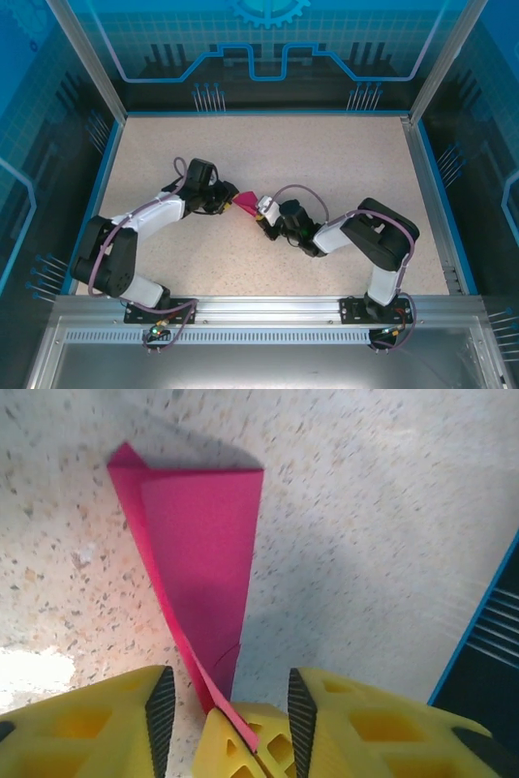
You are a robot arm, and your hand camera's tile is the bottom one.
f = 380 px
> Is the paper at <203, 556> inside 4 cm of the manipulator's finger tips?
No
